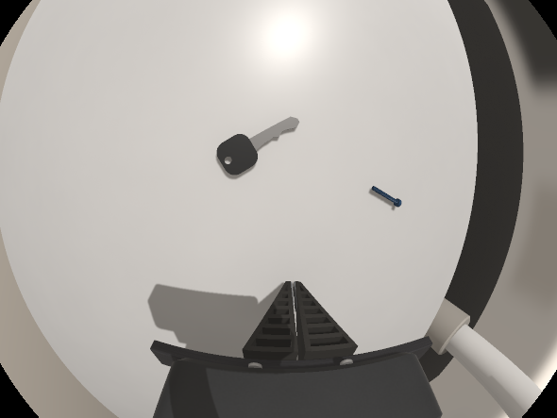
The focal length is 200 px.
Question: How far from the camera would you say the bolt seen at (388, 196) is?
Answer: 4.7 inches

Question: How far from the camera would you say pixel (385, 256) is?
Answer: 5.3 inches

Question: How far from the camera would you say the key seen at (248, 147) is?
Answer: 3.8 inches

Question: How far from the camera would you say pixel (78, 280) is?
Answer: 3.7 inches

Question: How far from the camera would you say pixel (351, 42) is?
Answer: 3.7 inches

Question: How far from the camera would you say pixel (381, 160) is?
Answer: 4.6 inches

